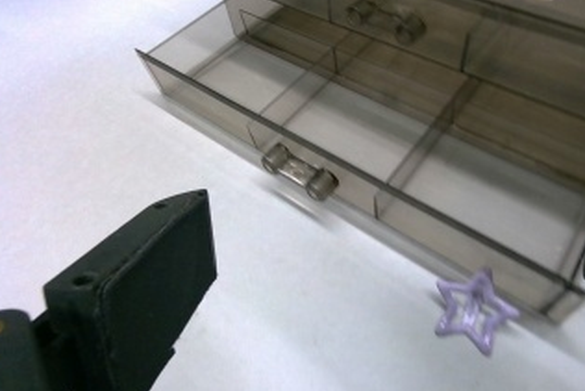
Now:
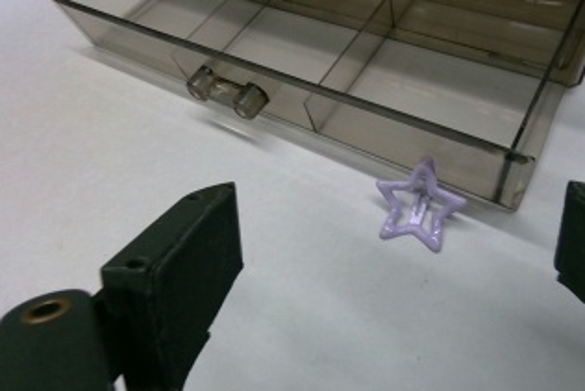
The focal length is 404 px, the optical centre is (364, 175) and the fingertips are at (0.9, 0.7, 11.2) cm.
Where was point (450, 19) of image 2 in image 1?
[503, 125]
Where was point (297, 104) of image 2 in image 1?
[364, 193]
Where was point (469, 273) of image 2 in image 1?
[517, 381]
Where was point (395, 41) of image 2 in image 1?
[451, 137]
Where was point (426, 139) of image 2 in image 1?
[482, 249]
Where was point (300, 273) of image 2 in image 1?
[360, 360]
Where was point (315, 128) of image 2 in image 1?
[377, 215]
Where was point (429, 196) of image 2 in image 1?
[482, 299]
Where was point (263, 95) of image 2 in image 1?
[335, 181]
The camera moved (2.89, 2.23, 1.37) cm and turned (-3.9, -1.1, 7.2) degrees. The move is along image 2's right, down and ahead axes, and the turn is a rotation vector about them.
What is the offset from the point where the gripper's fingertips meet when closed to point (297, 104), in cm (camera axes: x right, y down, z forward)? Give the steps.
Match in image 1: (364, 193)
Lens distortion: small
Corrected for the turn = (364, 193) rotated by (3.9, 1.1, -7.2) degrees = (372, 165)
Disparity in x = 372 − 297 = 75 px
Pixels from centre = 372 − 364 = 8 px
Depth = (focal length × move right − pixels from centre × move ahead) ÷ disparity = (404 × 2.89 − 8 × 1.37) ÷ 75 = (1167.56 − 10.96) ÷ 75 = 1156.6 ÷ 75 = 15.4 cm
Right of the camera = (x − centre x) × depth ÷ focal length = (297 − 364) × 15.4 ÷ 404 = -2.6 cm
Down from the camera = (y − centre y) × depth ÷ focal length = (104 − 175) × 15.4 ÷ 404 = -2.7 cm
Offset = (right, down, depth) − fingertips = (-2.6, -2.7, 15.4) − (0.9, 0.7, 11.2) = (-3.5, -3.4, 4.2) cm
Between the fingers? no
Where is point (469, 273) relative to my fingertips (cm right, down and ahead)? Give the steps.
Match in image 1: (517, 381)
Lens distortion: small
Corrected for the turn = (517, 381) rotated by (3.9, 1.1, -7.2) degrees = (544, 328)
Disparity in x = 544 − 469 = 75 px
Pixels from centre = 544 − 364 = 180 px
Depth = (focal length × move right − pixels from centre × move ahead) ÷ disparity = (404 × 2.89 − 180 × 1.37) ÷ 75 = (1167.56 − 246.6) ÷ 75 = 920.96 ÷ 75 = 12.3 cm
Right of the camera = (x − centre x) × depth ÷ focal length = (469 − 364) × 12.3 ÷ 404 = 3.2 cm
Down from the camera = (y − centre y) × depth ÷ focal length = (273 − 175) × 12.3 ÷ 404 = 3.0 cm
Offset = (right, down, depth) − fingertips = (3.2, 3.0, 12.3) − (0.9, 0.7, 11.2) = (2.3, 2.3, 1.1) cm
Between the fingers? no
